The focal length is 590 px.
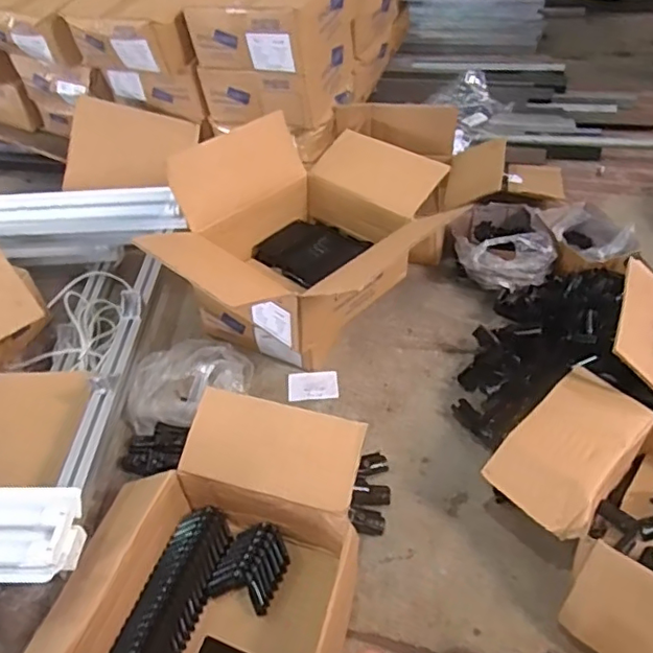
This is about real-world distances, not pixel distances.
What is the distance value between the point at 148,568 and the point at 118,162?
3.399 ft

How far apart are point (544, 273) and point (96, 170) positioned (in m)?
1.112

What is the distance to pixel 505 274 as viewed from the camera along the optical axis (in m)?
1.284

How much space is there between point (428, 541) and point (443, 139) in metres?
0.987

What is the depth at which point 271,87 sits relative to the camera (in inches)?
51.99

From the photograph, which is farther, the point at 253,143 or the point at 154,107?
the point at 154,107

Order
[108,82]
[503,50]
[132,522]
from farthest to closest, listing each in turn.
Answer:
[503,50] > [108,82] > [132,522]

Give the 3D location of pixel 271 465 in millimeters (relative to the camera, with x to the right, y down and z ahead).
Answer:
(-79, 197, 848)

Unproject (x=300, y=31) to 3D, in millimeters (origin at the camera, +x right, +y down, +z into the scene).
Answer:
(-54, -613, 1224)

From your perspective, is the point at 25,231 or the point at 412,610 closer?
the point at 412,610

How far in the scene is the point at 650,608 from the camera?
0.754m

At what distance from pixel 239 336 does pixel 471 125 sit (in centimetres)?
99.7

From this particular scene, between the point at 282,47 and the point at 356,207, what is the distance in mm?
380

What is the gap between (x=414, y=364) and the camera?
46.72 inches

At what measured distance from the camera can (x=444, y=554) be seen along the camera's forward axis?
911 millimetres

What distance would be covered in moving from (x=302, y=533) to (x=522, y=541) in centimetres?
33.8

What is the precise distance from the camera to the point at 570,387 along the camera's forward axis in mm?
946

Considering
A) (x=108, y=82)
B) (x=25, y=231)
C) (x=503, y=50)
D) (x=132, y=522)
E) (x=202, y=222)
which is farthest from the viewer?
(x=503, y=50)

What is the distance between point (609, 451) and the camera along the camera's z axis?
877mm

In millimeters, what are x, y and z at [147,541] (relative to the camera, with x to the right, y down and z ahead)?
(-258, 311, 862)

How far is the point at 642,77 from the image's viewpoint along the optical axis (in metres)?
2.255

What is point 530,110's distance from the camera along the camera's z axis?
182.1 cm

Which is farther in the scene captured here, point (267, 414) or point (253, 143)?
point (253, 143)
